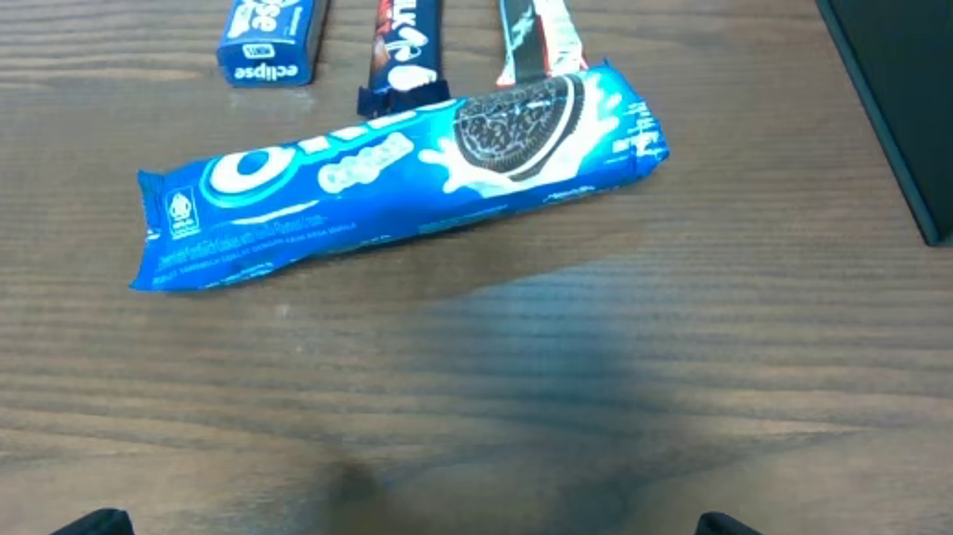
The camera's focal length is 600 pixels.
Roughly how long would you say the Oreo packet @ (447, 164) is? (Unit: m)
0.170 meters
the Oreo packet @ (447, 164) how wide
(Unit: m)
0.040 meters
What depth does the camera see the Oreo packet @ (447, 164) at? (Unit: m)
0.193 meters
